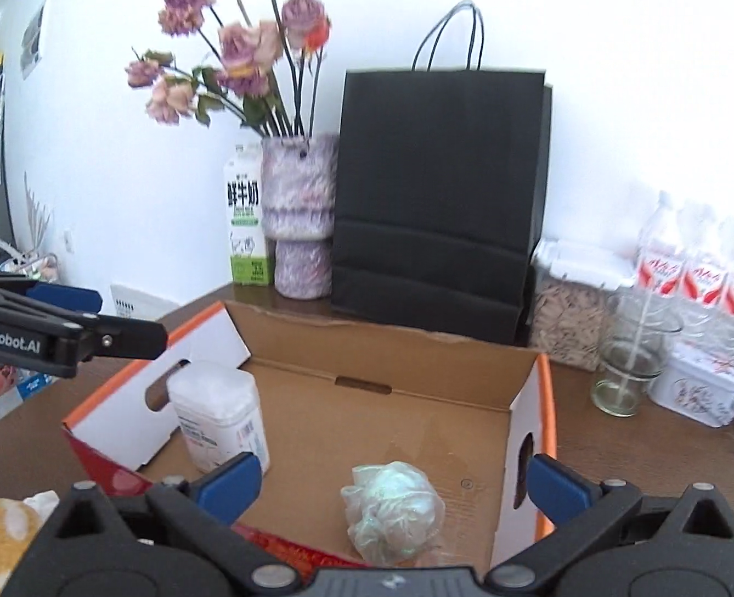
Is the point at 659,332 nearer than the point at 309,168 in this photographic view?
Yes

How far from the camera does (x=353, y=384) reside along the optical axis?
403mm

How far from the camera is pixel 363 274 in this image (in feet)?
1.768

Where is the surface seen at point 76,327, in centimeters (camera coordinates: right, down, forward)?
(-11.7, 0.7, 13.4)

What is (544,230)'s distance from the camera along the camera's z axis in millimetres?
509

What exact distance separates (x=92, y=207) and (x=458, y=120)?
123.0 centimetres

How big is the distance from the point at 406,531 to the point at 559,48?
55.3cm

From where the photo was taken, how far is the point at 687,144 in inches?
14.43

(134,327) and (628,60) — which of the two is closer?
(134,327)

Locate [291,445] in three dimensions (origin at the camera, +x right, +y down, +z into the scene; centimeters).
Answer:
(-6.6, 12.3, 32.7)

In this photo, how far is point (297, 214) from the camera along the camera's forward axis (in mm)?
552

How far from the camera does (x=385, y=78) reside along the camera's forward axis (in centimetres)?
44.8

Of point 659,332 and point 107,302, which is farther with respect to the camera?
point 107,302

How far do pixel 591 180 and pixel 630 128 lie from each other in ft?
0.304

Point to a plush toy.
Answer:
[5,535]

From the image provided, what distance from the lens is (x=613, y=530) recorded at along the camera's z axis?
0.060m

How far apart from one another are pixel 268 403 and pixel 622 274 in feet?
1.296

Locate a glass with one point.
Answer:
(628, 367)

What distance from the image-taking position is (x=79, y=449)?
0.226m
